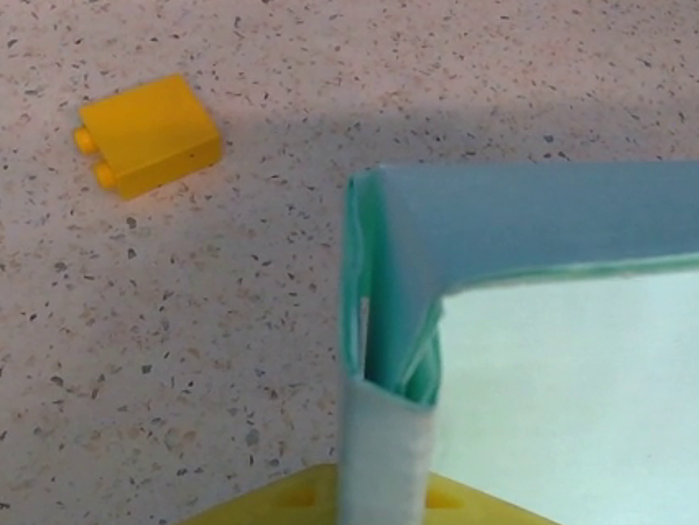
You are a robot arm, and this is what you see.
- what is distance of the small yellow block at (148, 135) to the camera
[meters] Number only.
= 0.218
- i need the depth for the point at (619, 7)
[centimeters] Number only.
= 31.6
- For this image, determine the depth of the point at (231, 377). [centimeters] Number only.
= 20.2
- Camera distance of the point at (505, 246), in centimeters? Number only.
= 6.2
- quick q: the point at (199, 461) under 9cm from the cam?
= Nope.
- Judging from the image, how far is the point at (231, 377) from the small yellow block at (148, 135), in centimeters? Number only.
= 8.6
